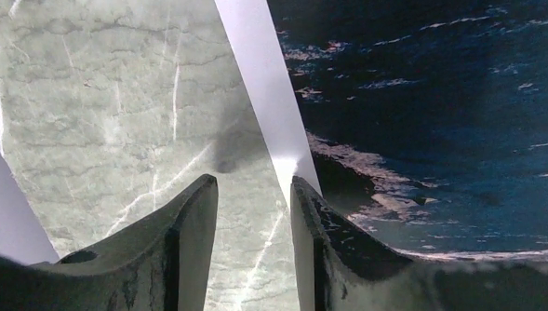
Find the depth of the surface at (101,269). Measure in cm.

About 7 centimetres

Could you tell me how far apart the surface at (76,23) and the surface at (101,269) really are? Measure in cm.

About 10 centimetres

Quick one: depth of the surface at (229,298)? Measure in cm.

About 21 centimetres

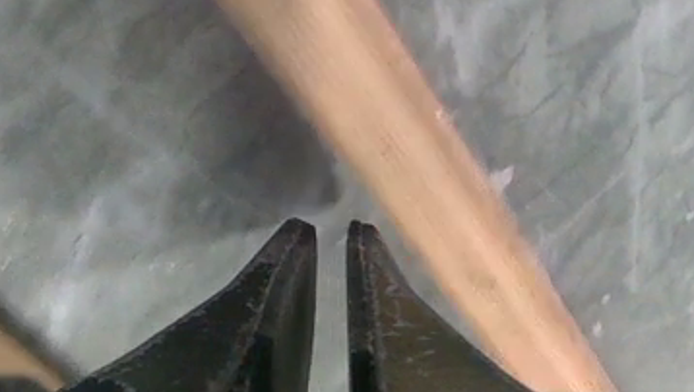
Find the depth of the surface at (619,342). Measure in cm.

About 22 centimetres

Could you tell me how far apart the surface at (596,150) and the surface at (49,311) really are? Measure in cm.

About 11 centimetres

Quick one: depth of the surface at (634,385)? Measure in cm.

About 23 centimetres

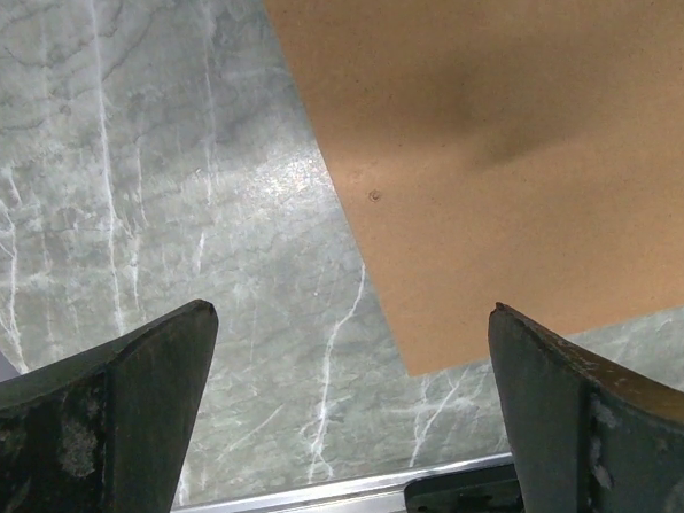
Find the depth of the surface at (152,200). Measure in cm.

About 20 centimetres

Could you tell me how far apart the surface at (48,259) and the surface at (301,483) really are? Measure in cm.

About 19 centimetres

Quick one: depth of the surface at (301,483)? Measure in cm.

About 30 centimetres

